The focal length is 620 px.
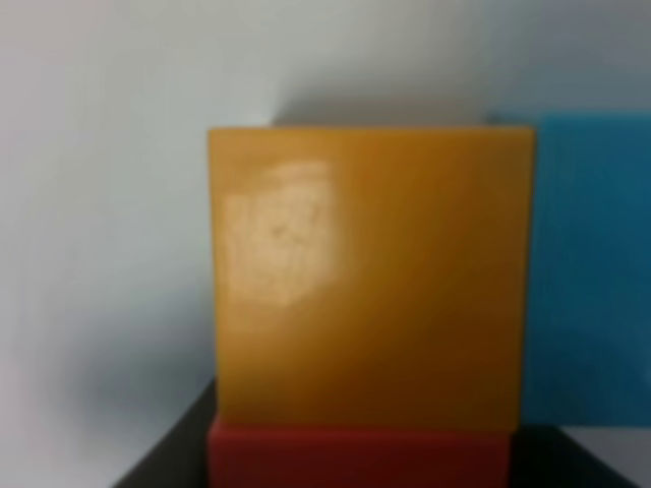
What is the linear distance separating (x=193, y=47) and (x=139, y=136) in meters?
0.02

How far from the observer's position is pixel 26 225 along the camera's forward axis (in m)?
0.12

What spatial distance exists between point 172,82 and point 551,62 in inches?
2.63

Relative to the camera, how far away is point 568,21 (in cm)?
10.6

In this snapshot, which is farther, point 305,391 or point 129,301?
point 129,301

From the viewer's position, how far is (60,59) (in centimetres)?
11.2

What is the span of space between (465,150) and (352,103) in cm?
4.0

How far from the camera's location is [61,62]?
11.2 centimetres

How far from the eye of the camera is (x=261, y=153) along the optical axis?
0.255ft

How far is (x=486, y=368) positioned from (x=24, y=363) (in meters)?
0.09

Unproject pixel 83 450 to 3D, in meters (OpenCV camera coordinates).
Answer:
(-0.051, 0.043, 0.130)

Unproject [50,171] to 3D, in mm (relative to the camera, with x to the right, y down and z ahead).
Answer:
(-52, -14, 118)

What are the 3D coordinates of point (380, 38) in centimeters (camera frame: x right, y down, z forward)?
(0.9, -3.6, 10.8)

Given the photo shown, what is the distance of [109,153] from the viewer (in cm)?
11.7

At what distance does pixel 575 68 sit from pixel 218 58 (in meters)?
0.06

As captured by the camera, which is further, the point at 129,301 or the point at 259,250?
the point at 129,301

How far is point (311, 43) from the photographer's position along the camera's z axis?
0.11 m

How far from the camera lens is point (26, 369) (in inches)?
5.01

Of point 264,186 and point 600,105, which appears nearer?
point 264,186

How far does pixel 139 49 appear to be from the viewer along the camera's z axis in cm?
11.0

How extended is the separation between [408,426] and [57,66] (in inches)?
3.41
